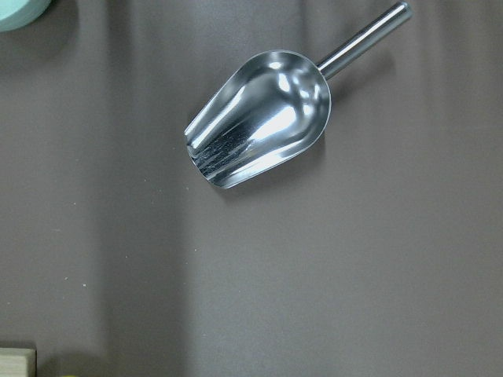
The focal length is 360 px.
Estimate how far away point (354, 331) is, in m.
0.37
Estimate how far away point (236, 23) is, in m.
0.37
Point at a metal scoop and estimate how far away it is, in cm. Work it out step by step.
Location: (259, 118)
Endpoints: (267, 52), (329, 114)
Span in pixels = √((329 - 267)² + (114 - 52)²) = 88 px
True span ≈ 8.0 cm
Distance from the camera = focal length · true span / span in pixels = 360 · 8.0 / 88 = 32.7 cm
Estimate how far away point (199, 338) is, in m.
0.37
